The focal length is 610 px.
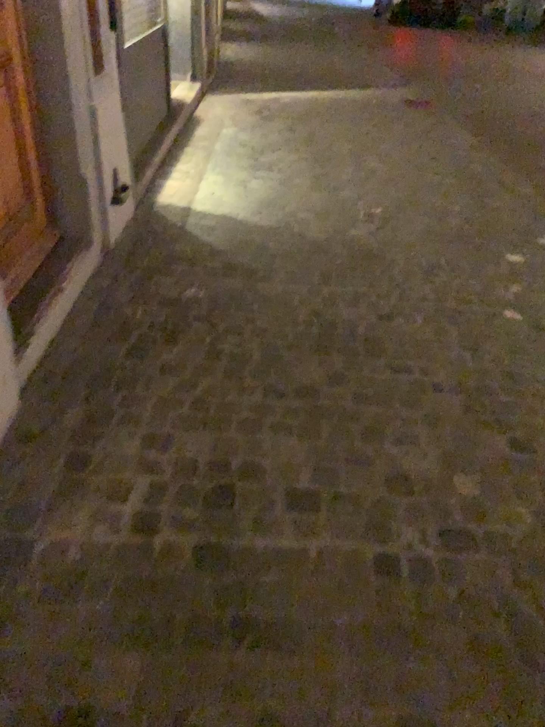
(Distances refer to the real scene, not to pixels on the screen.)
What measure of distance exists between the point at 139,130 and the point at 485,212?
230 centimetres

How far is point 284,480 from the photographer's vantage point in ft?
5.86

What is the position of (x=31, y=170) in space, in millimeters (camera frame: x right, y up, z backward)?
(-979, 755, -2469)

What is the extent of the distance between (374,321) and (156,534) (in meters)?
1.45

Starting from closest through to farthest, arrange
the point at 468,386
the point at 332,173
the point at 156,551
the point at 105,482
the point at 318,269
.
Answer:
the point at 156,551, the point at 105,482, the point at 468,386, the point at 318,269, the point at 332,173

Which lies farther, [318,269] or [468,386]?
[318,269]

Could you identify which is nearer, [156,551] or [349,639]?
[349,639]

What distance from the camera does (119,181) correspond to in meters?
3.22

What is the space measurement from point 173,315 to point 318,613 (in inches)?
57.8

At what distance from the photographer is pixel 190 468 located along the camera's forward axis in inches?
70.5

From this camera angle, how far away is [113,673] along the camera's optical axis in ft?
4.18

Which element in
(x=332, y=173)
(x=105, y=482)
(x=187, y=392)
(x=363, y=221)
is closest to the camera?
(x=105, y=482)

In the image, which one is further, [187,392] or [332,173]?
[332,173]

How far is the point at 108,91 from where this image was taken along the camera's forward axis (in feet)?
9.43

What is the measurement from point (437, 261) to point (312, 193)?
3.97ft

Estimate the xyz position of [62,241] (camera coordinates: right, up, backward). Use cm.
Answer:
(-98, 54, -284)

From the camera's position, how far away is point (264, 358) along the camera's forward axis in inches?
92.2

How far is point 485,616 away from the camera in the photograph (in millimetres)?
1463

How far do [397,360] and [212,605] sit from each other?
129 centimetres

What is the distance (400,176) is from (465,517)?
11.4 ft

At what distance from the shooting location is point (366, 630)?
4.60 feet

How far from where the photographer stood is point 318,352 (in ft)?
7.89

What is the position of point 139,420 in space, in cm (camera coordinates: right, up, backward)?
(-43, -21, -195)
